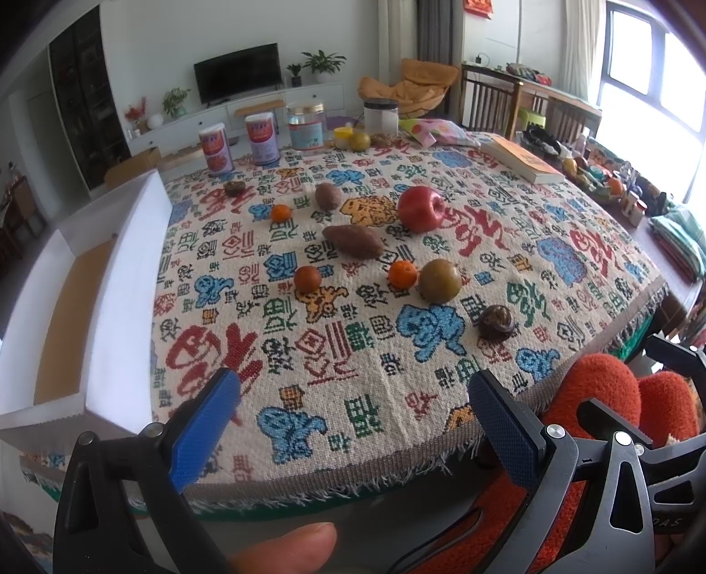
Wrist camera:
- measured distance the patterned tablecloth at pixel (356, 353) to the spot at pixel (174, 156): 296.6 cm
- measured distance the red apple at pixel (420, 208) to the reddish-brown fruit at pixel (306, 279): 17.6 cm
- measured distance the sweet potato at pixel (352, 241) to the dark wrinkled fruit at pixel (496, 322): 19.4 cm
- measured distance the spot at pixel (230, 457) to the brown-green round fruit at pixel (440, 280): 27.6 cm
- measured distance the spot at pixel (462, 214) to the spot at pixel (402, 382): 30.8 cm
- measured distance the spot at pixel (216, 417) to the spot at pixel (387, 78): 315.3 cm
